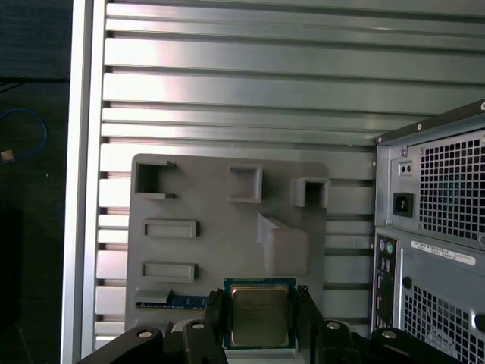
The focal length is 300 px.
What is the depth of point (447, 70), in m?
0.349
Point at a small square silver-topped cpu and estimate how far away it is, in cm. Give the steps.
Position in the image: (260, 306)
Edge pixels: (259, 285), (259, 346)
Apparent size = 346 − 285 = 61 px
Physical size ≈ 3.1 cm
Distance = focal length × physical size / apparent size = 300 × 3.1 / 61 = 15.2 cm
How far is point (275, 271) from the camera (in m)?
0.193
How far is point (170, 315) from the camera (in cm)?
32.6
